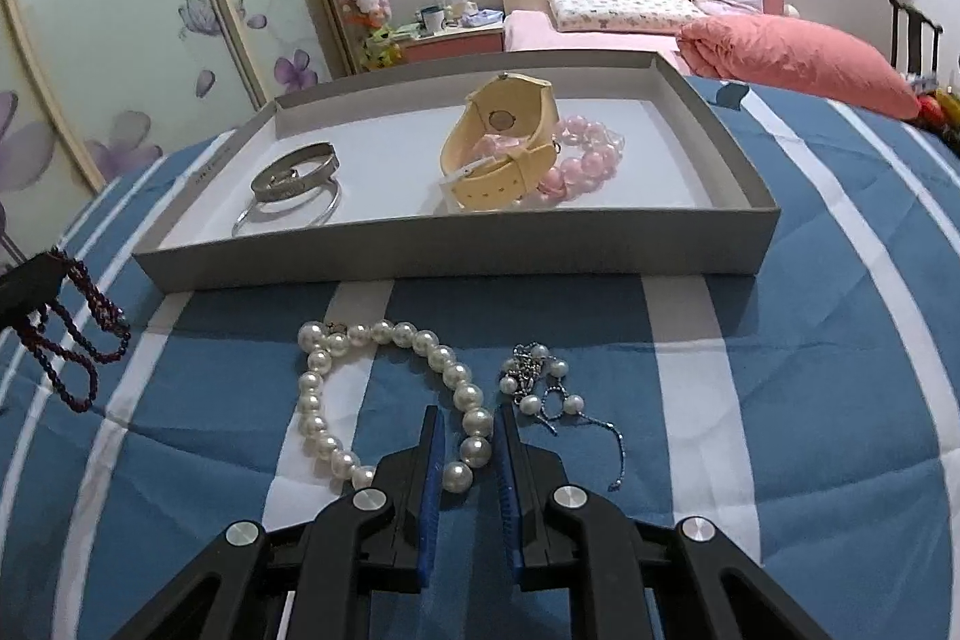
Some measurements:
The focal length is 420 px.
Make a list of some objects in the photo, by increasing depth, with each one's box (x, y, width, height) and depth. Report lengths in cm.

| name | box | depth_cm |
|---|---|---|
| silver pearl bracelet | [499, 343, 127, 148] | 13.8 |
| white pearl necklace | [297, 319, 328, 175] | 15.7 |
| pink bead bracelet | [469, 115, 156, 87] | 20.3 |
| beige wristwatch | [440, 73, 119, 138] | 20.3 |
| silver bangle | [231, 143, 110, 94] | 26.1 |
| pink blanket | [504, 10, 187, 65] | 141.9 |
| nightstand | [399, 21, 105, 42] | 157.1 |

